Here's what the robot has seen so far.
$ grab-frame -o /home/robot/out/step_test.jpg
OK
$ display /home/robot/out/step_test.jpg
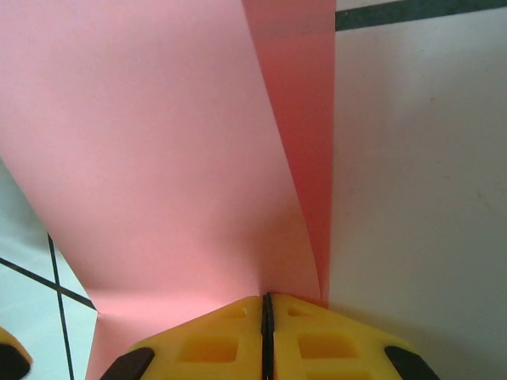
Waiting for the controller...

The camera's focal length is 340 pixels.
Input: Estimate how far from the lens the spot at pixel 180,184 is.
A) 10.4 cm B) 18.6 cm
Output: A
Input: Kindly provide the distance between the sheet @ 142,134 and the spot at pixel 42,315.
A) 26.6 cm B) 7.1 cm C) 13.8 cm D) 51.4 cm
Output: C
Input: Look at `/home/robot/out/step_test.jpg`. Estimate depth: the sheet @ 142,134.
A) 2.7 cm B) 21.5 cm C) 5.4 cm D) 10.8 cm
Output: D
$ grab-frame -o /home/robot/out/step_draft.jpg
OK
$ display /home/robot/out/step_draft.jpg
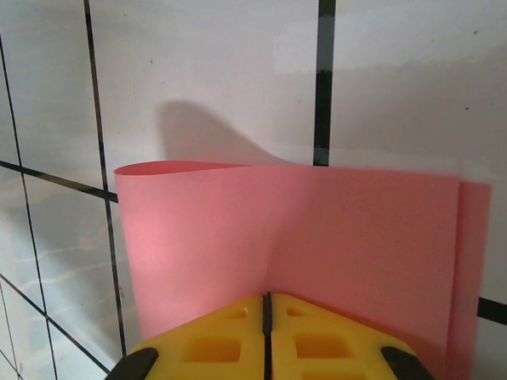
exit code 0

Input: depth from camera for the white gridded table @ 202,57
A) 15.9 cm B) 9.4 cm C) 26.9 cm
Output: B
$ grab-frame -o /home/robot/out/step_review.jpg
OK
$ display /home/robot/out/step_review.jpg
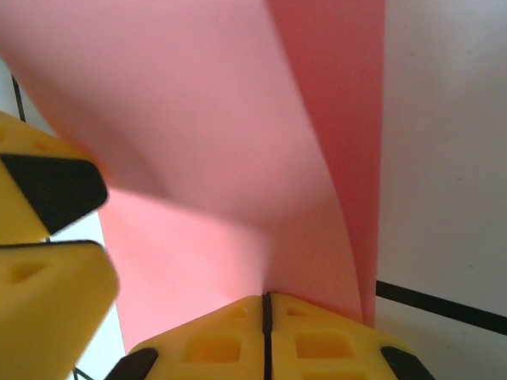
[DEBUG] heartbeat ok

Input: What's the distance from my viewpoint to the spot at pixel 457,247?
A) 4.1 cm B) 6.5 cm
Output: B
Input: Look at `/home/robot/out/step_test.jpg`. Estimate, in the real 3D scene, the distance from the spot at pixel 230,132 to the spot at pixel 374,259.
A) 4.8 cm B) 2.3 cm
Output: A
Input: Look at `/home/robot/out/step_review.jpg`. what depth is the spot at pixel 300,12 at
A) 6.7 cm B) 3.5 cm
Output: A
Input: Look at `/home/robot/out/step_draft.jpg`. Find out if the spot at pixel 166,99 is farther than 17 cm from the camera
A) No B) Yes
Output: A
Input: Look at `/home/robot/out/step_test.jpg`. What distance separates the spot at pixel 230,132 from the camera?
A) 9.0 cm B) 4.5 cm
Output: A
